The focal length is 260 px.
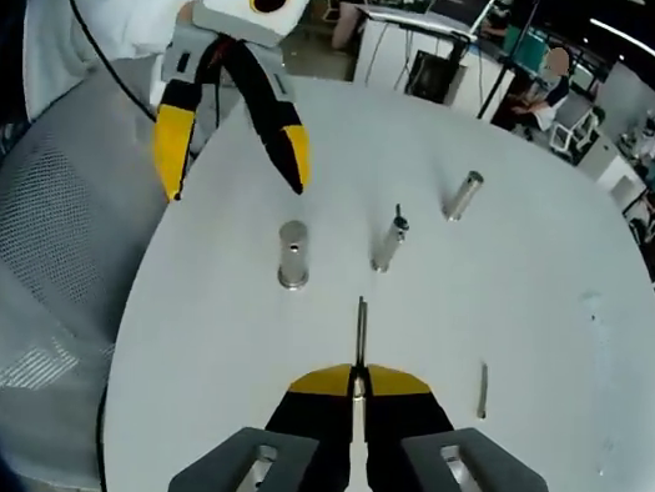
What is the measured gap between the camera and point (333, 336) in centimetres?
20.2

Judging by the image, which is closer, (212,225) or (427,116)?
(212,225)

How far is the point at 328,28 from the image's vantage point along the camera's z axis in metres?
3.580

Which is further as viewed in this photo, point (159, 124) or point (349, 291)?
point (349, 291)

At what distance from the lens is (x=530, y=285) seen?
0.833 ft

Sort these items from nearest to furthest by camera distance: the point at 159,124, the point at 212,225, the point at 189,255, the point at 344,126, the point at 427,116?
the point at 159,124 → the point at 189,255 → the point at 212,225 → the point at 344,126 → the point at 427,116

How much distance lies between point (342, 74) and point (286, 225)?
9.471 ft

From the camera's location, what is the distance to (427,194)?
0.310 m

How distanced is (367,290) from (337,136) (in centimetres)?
23.1

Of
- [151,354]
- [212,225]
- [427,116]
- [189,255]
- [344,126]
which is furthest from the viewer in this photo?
[427,116]

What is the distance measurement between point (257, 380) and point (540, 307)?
31.6 cm

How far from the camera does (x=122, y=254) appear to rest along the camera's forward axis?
8.70 inches

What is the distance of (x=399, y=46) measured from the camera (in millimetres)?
1427

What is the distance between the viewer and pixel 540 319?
0.229m

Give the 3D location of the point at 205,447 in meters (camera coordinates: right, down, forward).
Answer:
(-0.093, 0.146, 0.137)

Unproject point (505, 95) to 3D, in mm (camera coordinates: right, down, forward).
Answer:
(1459, -1278, 1578)

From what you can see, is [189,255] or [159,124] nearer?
[159,124]

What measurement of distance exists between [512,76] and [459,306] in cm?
219.0

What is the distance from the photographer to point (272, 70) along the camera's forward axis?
0.169m

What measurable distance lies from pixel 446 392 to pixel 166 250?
0.928 feet

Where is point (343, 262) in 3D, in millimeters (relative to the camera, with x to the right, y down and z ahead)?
(15, 15, 241)

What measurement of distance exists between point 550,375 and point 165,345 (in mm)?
385

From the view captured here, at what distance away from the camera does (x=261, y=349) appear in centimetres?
18.8
